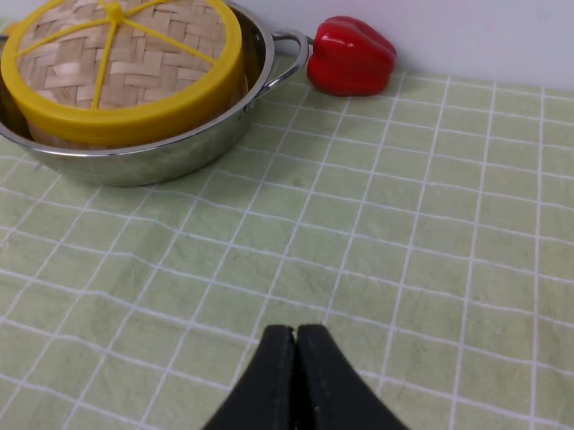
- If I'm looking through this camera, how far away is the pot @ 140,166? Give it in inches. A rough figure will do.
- The pot @ 140,166 sits about 18in away.
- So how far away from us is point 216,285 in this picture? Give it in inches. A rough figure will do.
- Close to 17in.
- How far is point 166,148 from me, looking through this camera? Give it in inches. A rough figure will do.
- Somewhere near 18in.
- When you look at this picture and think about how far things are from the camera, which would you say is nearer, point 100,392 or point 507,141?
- I'd say point 100,392.
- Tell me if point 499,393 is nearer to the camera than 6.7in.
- no
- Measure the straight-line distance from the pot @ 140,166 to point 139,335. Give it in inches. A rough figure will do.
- Around 6in.
